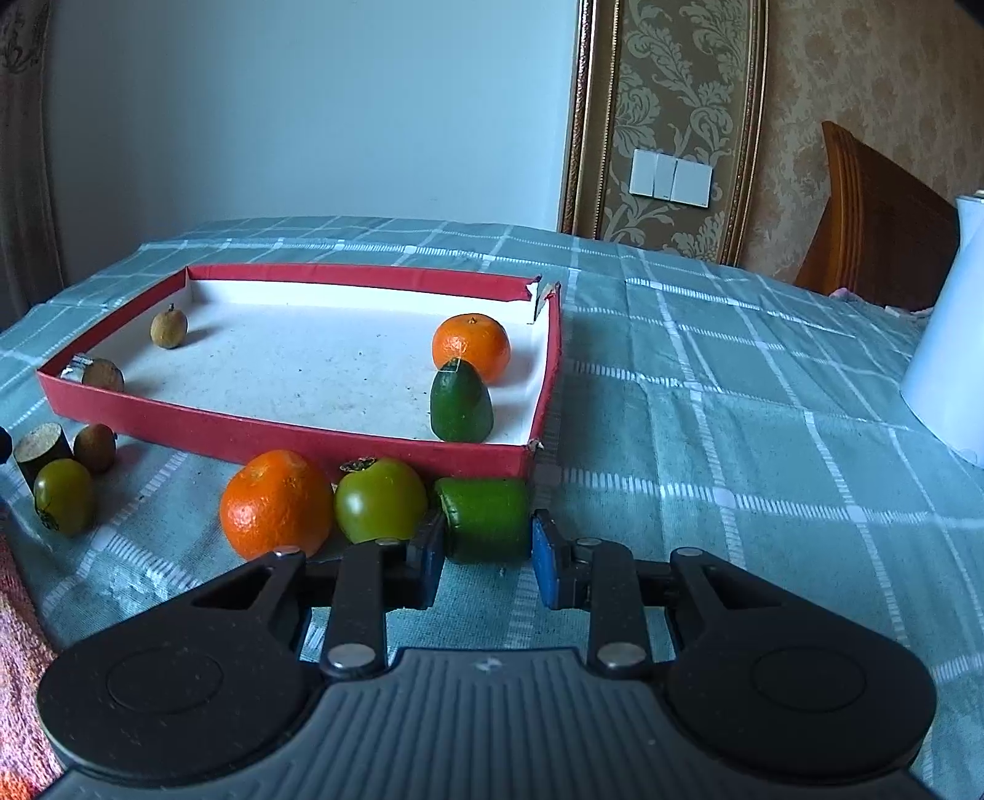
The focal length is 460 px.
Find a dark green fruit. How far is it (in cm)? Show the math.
Pixel: (462, 415)
Edge pixels: (430, 400), (491, 400)
Apparent size = 491 - 430 = 61 px
Real size ≈ 2.8 cm
Distance from the camera = focal length × real size / apparent size = 460 × 2.8 / 61 = 21.1 cm
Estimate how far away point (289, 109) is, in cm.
70.0
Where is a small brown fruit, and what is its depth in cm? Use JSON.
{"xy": [169, 328], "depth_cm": 27.1}
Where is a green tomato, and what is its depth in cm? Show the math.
Pixel: (380, 501)
Edge pixels: (335, 503), (426, 496)
Apparent size = √((426 - 335)² + (503 - 496)²) = 91 px
Real size ≈ 3.2 cm
Distance from the camera = focal length × real size / apparent size = 460 × 3.2 / 91 = 16.2 cm
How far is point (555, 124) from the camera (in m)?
0.761
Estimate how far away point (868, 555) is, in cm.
16.5
